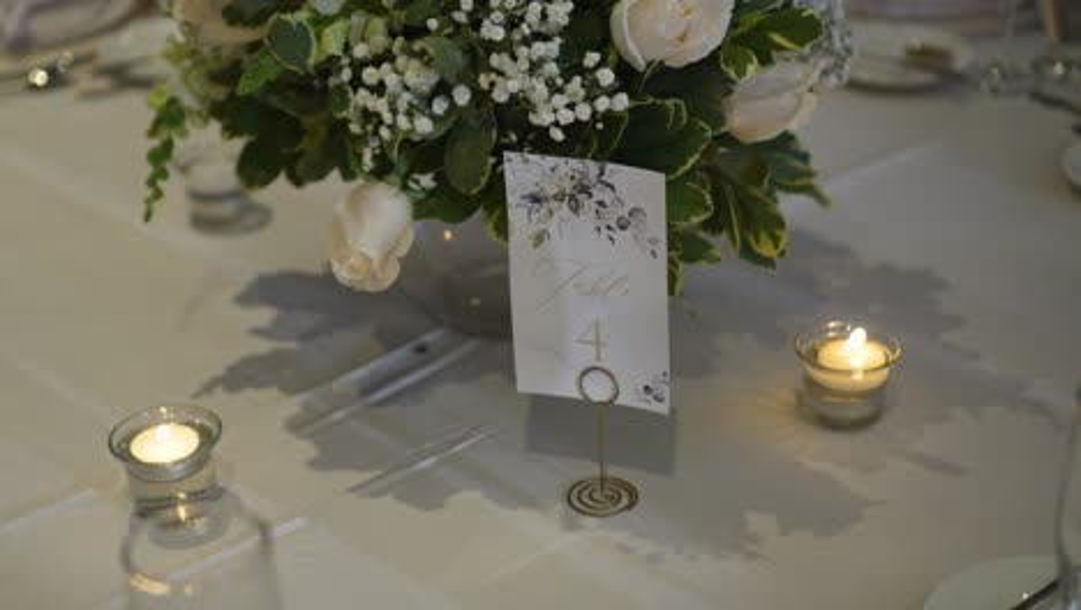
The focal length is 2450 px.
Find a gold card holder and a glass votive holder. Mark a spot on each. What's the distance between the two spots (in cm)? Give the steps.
Gold card holder: at (601, 484), depth ≈ 147.6 cm
Glass votive holder: at (167, 454), depth ≈ 146.3 cm
Offset in the image plane ≈ 26.0 cm
Depth offset = 147.6 − 146.3 = 1.3 cm
Straight-line distance = √(offset in the image plane² + depth offset²) = √(26.0² + 1.3²) = 26.0 cm
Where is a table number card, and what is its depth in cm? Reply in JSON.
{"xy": [587, 276], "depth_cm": 141.2}
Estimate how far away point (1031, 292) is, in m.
1.671
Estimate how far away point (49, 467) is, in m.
1.520
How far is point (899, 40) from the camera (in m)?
2.012
